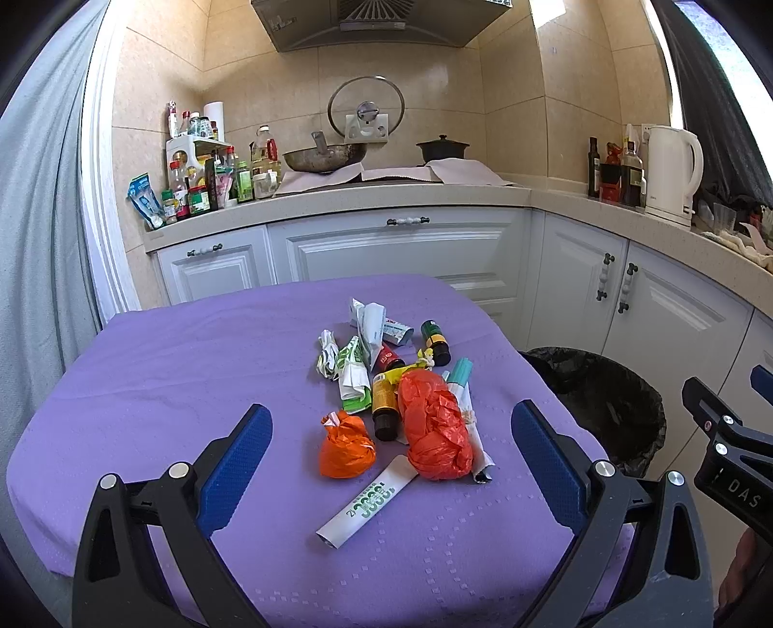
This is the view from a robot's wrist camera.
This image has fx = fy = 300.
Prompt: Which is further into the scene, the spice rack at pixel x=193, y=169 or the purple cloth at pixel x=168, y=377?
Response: The spice rack.

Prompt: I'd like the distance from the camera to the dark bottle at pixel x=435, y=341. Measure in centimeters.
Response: I'd say 33.7 cm.

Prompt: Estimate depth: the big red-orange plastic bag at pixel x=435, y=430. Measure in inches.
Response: Estimated at 7.7 in.

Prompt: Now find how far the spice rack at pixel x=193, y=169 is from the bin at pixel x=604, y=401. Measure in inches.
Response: About 50.5 in apart.

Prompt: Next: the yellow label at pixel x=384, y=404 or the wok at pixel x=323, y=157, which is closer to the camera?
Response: The yellow label is the nearer one.

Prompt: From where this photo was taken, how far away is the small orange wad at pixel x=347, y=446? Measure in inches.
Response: It's 7.6 in away.

